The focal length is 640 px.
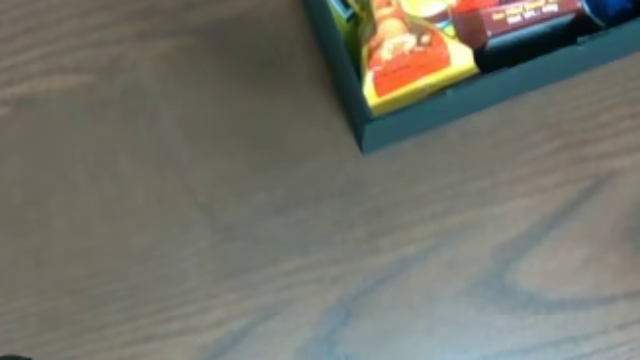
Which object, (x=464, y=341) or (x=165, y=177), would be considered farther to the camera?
(x=165, y=177)

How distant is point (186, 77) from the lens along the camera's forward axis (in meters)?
0.42

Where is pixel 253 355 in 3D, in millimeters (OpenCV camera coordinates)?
(-40, 106, 388)

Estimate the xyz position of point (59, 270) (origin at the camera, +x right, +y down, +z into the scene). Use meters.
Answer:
(-0.164, 0.057, 0.403)

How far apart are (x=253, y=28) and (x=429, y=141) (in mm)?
138

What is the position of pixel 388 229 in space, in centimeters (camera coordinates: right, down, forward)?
(4.2, 3.1, 39.5)

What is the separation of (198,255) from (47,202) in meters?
0.10

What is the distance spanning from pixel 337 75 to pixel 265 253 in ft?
0.39

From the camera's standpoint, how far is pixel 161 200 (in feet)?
1.33

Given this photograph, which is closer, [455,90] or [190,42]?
[455,90]

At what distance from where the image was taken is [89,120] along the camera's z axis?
41.7 cm

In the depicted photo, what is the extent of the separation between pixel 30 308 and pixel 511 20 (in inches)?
13.43

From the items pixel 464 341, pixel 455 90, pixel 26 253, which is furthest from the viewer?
pixel 26 253

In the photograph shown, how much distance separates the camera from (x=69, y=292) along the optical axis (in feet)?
1.31

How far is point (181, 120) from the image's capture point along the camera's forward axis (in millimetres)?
414

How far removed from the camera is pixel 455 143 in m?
0.40

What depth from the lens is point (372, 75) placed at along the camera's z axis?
35.3cm

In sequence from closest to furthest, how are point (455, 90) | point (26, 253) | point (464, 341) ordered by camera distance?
point (455, 90) < point (464, 341) < point (26, 253)

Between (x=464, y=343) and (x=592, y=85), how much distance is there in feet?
0.59

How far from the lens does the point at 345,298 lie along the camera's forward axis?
0.39 m

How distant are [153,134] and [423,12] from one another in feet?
0.61

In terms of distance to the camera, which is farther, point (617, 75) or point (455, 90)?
point (617, 75)

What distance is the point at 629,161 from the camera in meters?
0.39
